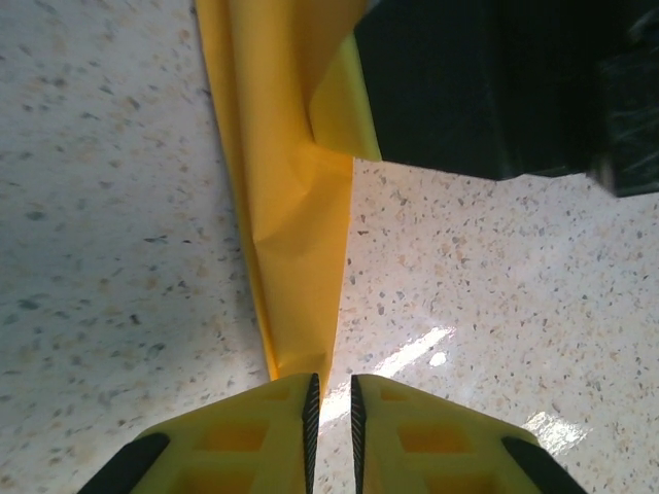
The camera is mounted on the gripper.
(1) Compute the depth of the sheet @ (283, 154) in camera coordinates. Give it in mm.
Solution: I'd estimate 137 millimetres.
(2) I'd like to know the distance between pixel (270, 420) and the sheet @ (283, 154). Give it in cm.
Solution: Close to 9.2 centimetres.
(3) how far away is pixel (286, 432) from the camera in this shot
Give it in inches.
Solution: Maybe 2.5 inches.
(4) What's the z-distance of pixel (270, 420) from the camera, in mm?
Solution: Roughly 69 millimetres from the viewpoint.
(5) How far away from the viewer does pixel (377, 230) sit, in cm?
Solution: It's 15.3 centimetres away.
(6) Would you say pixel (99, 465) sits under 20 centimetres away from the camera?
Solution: yep
